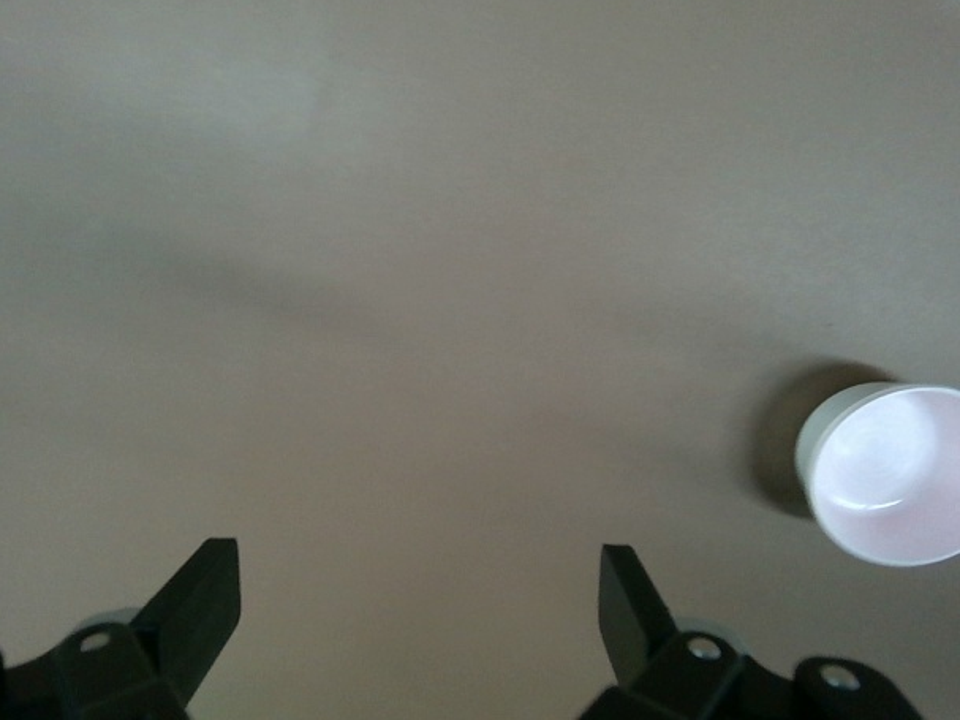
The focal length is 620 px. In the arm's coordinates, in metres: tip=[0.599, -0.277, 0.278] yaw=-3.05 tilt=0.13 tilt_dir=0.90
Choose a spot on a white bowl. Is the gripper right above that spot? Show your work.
White bowl: at (889, 473)
Spot straight below the gripper: (479, 363)
Offset right in the image ~ 0.278 m
Offset up in the image ~ -0.075 m
Image right, in the arm's axes = (cos(yaw), sin(yaw)) = (cos(-3.05), sin(-3.05)) = (-0.996, -0.091)
Image up, in the arm's axes = (-sin(yaw), cos(yaw)) = (0.091, -0.996)
Move = offset right * image right + offset up * image up = 0.278 * (-0.996, -0.091) + (-0.075) * (0.091, -0.996) = (-0.284, 0.049) m
Target = tip + move = (0.599, -0.277) + (-0.284, 0.049) = (0.315, -0.228) m
Length of the move = sqrt((-0.284)**2 + 0.049**2) = 0.288 m
Lined up (within 0.02 m)? 0.288 >= 0.02, so no
